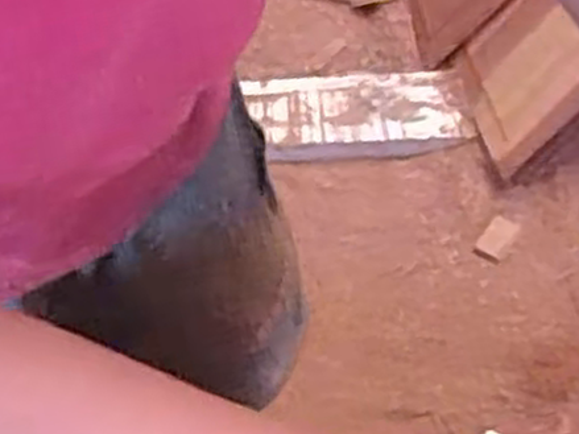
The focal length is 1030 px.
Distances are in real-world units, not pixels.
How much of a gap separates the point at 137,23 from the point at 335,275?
1218mm

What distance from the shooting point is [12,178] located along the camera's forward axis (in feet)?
1.32

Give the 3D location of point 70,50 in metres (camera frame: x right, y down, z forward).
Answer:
(-0.073, -0.056, 0.341)

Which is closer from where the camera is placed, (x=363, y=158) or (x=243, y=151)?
(x=243, y=151)

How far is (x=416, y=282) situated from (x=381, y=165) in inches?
8.08

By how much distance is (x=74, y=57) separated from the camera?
0.35 metres

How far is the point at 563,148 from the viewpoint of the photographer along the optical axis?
1620mm

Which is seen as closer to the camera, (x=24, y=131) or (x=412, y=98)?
(x=24, y=131)

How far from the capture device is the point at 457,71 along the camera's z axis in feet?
5.52

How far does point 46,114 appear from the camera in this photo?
36.9 centimetres

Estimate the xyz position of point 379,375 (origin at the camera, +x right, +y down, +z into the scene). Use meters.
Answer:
(0.128, 0.226, 1.474)

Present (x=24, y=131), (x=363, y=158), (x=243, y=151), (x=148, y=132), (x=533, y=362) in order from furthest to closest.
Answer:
(x=363, y=158), (x=533, y=362), (x=243, y=151), (x=148, y=132), (x=24, y=131)

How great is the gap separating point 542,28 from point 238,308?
3.207 ft

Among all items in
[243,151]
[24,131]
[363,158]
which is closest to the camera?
[24,131]

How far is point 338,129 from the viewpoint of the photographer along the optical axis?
165.7 centimetres

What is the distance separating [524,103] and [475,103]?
10.2cm

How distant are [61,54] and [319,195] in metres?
1.27

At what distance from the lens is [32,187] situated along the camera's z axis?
0.42 meters

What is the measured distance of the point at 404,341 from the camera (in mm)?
1493

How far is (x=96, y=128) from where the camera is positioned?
40.0cm

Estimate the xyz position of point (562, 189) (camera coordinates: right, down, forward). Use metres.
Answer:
(0.424, -0.043, 1.610)

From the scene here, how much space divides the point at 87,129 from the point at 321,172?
123.3 centimetres
